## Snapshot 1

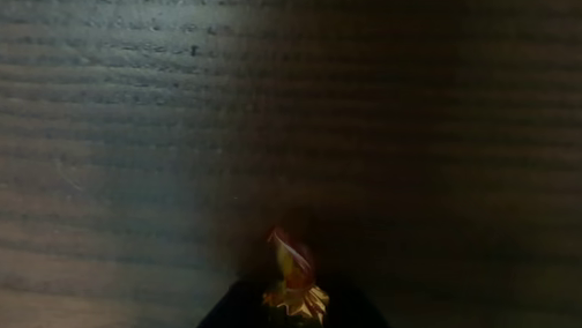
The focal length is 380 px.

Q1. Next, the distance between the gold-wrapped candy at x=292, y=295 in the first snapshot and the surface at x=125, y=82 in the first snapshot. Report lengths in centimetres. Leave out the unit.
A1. 5.9

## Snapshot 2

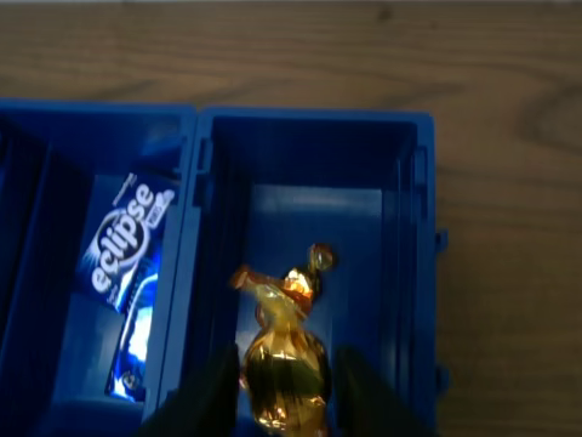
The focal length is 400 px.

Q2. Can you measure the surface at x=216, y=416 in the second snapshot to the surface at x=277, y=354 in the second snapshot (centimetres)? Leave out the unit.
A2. 2.1

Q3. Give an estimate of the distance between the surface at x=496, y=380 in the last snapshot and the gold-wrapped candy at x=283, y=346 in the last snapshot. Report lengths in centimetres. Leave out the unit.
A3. 18.3

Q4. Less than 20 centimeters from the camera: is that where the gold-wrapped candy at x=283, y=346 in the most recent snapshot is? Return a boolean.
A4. True

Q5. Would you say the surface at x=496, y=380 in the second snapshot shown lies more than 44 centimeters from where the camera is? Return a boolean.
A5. False

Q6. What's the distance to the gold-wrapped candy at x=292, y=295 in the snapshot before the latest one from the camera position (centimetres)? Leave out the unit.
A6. 8.4

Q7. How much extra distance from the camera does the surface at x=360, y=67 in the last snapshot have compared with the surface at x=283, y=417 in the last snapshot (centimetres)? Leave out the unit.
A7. 18.5

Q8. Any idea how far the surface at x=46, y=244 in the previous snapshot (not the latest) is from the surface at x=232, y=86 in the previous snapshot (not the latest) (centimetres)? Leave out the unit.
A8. 6.2

